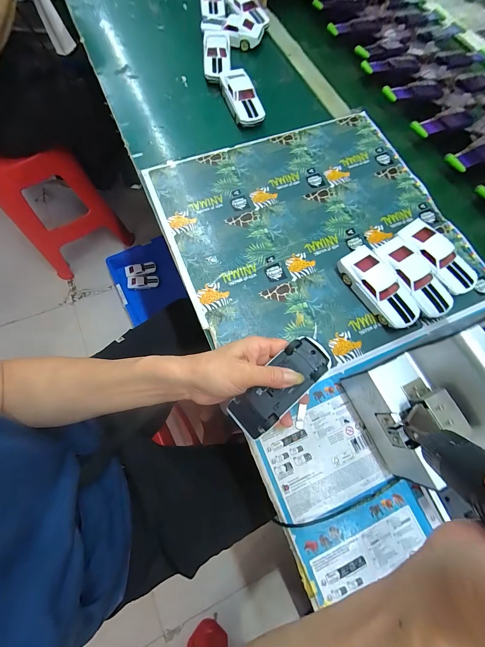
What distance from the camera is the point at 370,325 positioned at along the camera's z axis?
1.252ft

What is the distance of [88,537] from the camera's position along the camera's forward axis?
344mm

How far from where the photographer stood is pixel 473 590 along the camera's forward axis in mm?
106

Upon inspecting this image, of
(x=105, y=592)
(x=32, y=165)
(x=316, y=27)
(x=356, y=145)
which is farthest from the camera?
(x=32, y=165)

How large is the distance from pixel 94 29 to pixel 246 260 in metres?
0.74

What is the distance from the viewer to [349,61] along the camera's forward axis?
596 mm

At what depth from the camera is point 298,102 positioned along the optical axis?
526 millimetres

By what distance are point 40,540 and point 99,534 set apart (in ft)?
0.40

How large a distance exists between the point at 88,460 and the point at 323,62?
3.221 ft

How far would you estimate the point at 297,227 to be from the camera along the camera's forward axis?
43.1cm

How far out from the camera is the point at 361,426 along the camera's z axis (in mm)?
337

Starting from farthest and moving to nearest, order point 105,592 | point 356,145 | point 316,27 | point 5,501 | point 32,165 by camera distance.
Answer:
point 32,165 → point 316,27 → point 356,145 → point 105,592 → point 5,501

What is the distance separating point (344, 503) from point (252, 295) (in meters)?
0.28

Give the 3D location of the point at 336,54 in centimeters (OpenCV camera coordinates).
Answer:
(21.9, -62.8, 61.3)

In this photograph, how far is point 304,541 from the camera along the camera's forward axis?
11.66 inches

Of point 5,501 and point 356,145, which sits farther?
point 356,145

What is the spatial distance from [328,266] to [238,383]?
0.25 m

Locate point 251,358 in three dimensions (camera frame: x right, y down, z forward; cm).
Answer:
(1.0, 3.8, 28.8)

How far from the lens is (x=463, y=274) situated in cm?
38.8

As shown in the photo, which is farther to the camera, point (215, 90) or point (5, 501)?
point (215, 90)

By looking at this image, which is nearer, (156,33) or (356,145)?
(356,145)

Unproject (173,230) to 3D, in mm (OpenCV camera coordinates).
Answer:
(-110, -149, 421)

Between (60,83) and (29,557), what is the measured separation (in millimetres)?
1108
